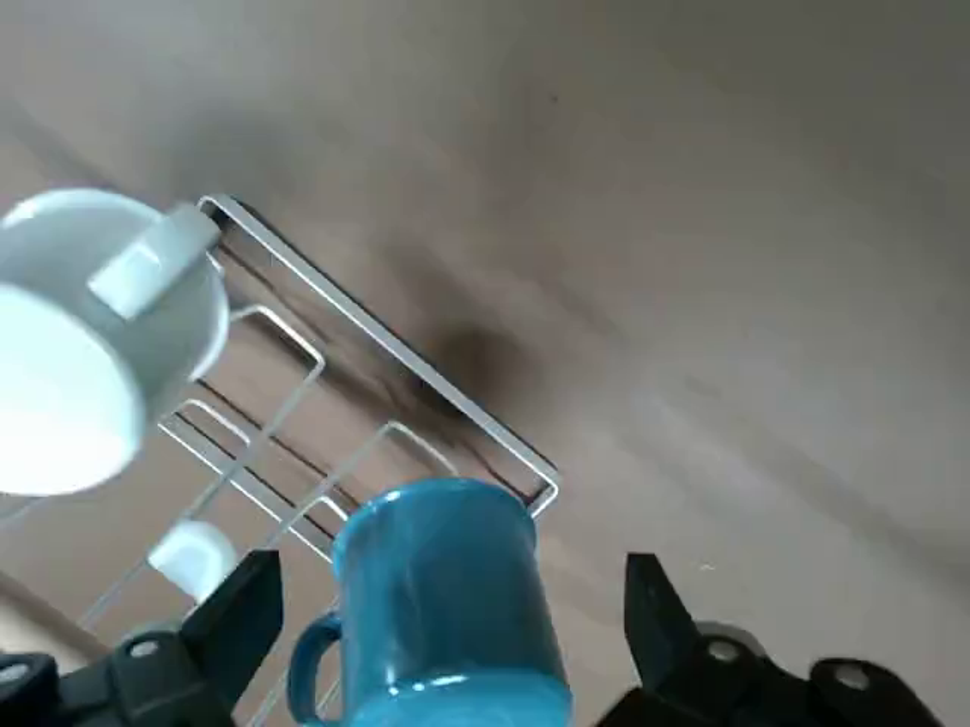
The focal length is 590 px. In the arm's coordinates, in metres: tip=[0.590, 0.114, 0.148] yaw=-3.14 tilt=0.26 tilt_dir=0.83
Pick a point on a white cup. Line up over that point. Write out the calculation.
White cup: at (112, 294)
Spot straight below the gripper: (527, 382)
Gap right in the image: about -0.090 m
Gap up in the image: about 0.069 m
Image right, in the arm's axes = (cos(yaw), sin(yaw)) = (cos(-3.14), sin(-3.14)) = (-1.000, -0.002)
Image up, in the arm's axes = (-sin(yaw), cos(yaw)) = (0.002, -1.000)
Move = gap right * image right + gap up * image up = -0.090 * (-1.000, -0.002) + 0.069 * (0.002, -1.000) = (0.090, -0.069) m
Goal = tip + move = (0.590, 0.114) + (0.090, -0.069) = (0.680, 0.045) m
Length of the move = sqrt(0.090^2 + (-0.069)^2) = 0.113 m
Lined up already (within 0.02 m)? 0.113 >= 0.02, so no
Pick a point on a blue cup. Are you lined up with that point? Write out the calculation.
Blue cup: at (443, 627)
Spot straight below the gripper: (527, 382)
Gap right in the image: about -0.004 m
Gap up in the image: about -0.020 m
Image right, in the arm's axes = (cos(yaw), sin(yaw)) = (cos(-3.14), sin(-3.14)) = (-1.000, -0.002)
Image up, in the arm's axes = (-sin(yaw), cos(yaw)) = (0.002, -1.000)
Move = gap right * image right + gap up * image up = -0.004 * (-1.000, -0.002) + (-0.020) * (0.002, -1.000) = (0.004, 0.020) m
Goal = tip + move = (0.590, 0.114) + (0.004, 0.020) = (0.594, 0.134) m
Length of the move = sqrt(0.004^2 + 0.020^2) = 0.02040 m
Lined up (within 0.02 m)? 0.02040 >= 0.02, so no
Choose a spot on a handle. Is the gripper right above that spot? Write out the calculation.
Handle: at (149, 265)
Spot straight below the gripper: (527, 382)
Gap right in the image: about -0.084 m
Gap up in the image: about 0.076 m
Image right, in the arm's axes = (cos(yaw), sin(yaw)) = (cos(-3.14), sin(-3.14)) = (-1.000, -0.002)
Image up, in the arm's axes = (-sin(yaw), cos(yaw)) = (0.002, -1.000)
Move = gap right * image right + gap up * image up = -0.084 * (-1.000, -0.002) + 0.076 * (0.002, -1.000) = (0.084, -0.076) m
Goal = tip + move = (0.590, 0.114) + (0.084, -0.076) = (0.674, 0.038) m
Length of the move = sqrt(0.084^2 + (-0.076)^2) = 0.113 m
Lined up (within 0.02 m)? 0.113 >= 0.02, so no
